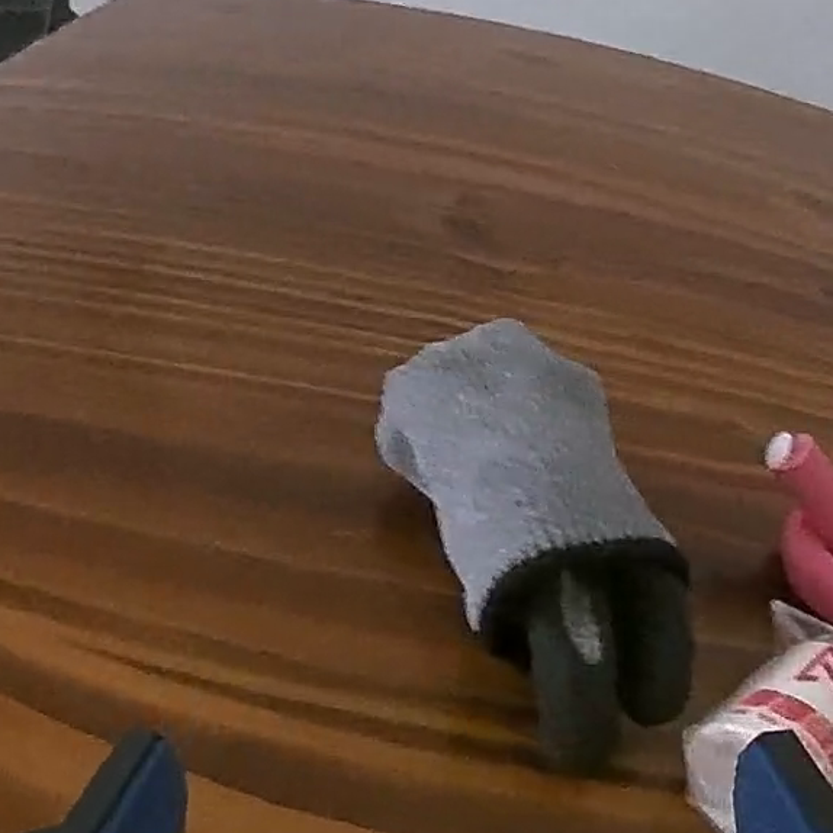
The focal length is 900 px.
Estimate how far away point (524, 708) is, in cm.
21.2
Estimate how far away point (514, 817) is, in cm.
19.1
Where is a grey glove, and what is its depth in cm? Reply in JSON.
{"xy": [518, 473], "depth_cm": 20.0}
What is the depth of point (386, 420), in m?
0.228
